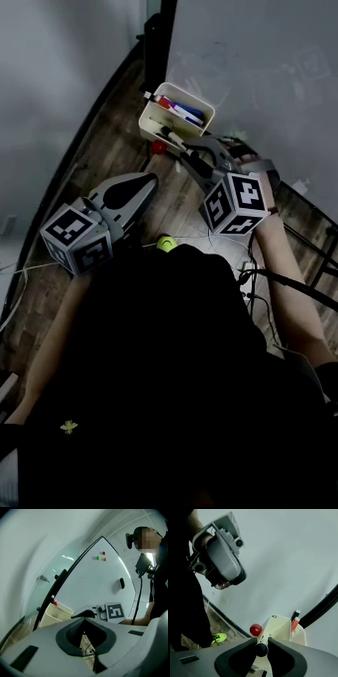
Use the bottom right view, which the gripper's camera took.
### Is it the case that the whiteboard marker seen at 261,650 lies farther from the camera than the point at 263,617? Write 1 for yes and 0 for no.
0

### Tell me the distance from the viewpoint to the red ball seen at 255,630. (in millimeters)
Roughly 139 mm

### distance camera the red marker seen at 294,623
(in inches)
Roughly 5.2 in

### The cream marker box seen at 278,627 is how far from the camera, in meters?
Roughly 0.177 m

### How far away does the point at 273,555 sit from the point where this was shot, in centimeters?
Roughly 52.1 cm

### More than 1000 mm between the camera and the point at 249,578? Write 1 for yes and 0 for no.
0

